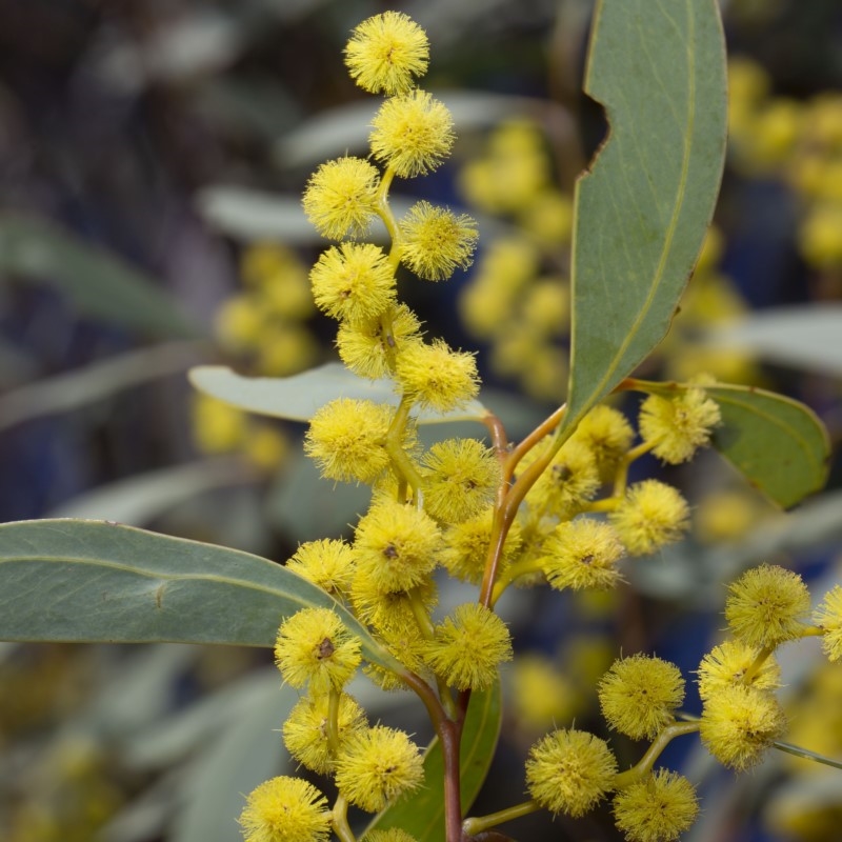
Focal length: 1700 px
> Can you estimate how wide the yellow pollen puff at (352, 440) actually is? Round it.
0.01 meters
> Tell which is farther away: the yellow flower ball at (569, 772) or the green leaf at (307, 392).
A. the yellow flower ball
B. the green leaf
B.
> Camera-to-yellow pollen puff at (352, 440) range?
A. 0.12 meters
B. 0.18 meters
C. 0.06 meters
D. 0.09 meters
B.
